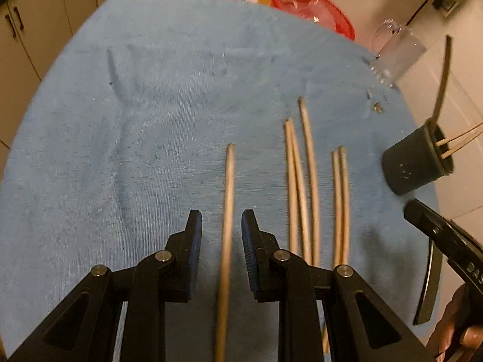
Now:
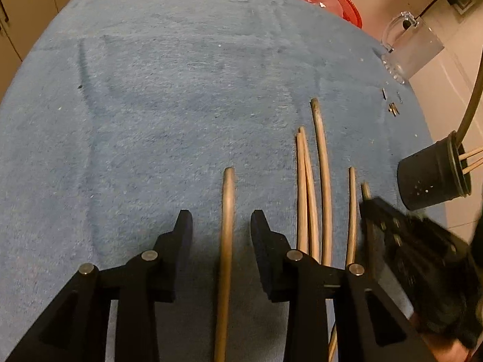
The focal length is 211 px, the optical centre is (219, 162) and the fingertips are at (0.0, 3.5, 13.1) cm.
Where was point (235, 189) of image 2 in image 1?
[235, 160]
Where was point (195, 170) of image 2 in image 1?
[204, 146]
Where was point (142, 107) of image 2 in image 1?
[162, 100]
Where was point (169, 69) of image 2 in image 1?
[183, 72]
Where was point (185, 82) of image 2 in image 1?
[196, 83]
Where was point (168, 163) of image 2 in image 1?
[183, 140]
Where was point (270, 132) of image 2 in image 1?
[263, 121]
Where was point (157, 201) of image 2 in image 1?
[174, 167]
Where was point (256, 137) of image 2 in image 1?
[252, 124]
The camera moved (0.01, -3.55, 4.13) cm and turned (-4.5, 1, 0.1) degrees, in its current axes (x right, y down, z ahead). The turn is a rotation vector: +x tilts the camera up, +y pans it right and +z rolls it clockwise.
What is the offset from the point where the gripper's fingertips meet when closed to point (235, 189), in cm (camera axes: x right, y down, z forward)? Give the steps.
In image 1: (235, 160)
Lens distortion: small
With the camera's turn undone = (235, 160) rotated by (4.5, -1, -0.1) degrees = (231, 143)
Shift in y = 143 - 189 = -46 px
Pixels from centre = 143 - 162 = -19 px
Depth = (focal length * move down - pixels from centre * move ahead) / shift = (211 * (-3.55) - (-19) * 4.13) / (-46) = (-749.05 - (-78.47)) / (-46) = -670.58 / (-46) = 14.6 cm
Right of the camera = (x - centre x) * depth / focal length = (235 - 219) * 14.6 / 211 = 1.1 cm
Down from the camera = (y - centre y) * depth / focal length = (189 - 162) * 14.6 / 211 = 1.9 cm
From the fingertips = (right, down, depth) - fingertips = (1.1, 1.9, 14.6) - (0.0, 3.5, 13.1) = (1.1, -1.6, 1.5) cm
Would the fingertips close on that exact spot? no
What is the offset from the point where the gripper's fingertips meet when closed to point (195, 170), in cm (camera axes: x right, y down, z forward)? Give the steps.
In image 1: (204, 146)
Lens distortion: small
With the camera's turn undone = (204, 146) rotated by (4.5, -1, -0.1) degrees = (200, 129)
Shift in y = 129 - 170 = -41 px
Pixels from centre = 129 - 162 = -33 px
Depth = (focal length * move down - pixels from centre * move ahead) / shift = (211 * (-3.55) - (-33) * 4.13) / (-41) = (-749.05 - (-136.29)) / (-41) = -612.76 / (-41) = 14.9 cm
Right of the camera = (x - centre x) * depth / focal length = (195 - 219) * 14.9 / 211 = -1.7 cm
Down from the camera = (y - centre y) * depth / focal length = (170 - 162) * 14.9 / 211 = 0.6 cm
From the fingertips = (right, down, depth) - fingertips = (-1.7, 0.6, 14.9) - (0.0, 3.5, 13.1) = (-1.7, -2.9, 1.8) cm
Would the fingertips close on that exact spot? no
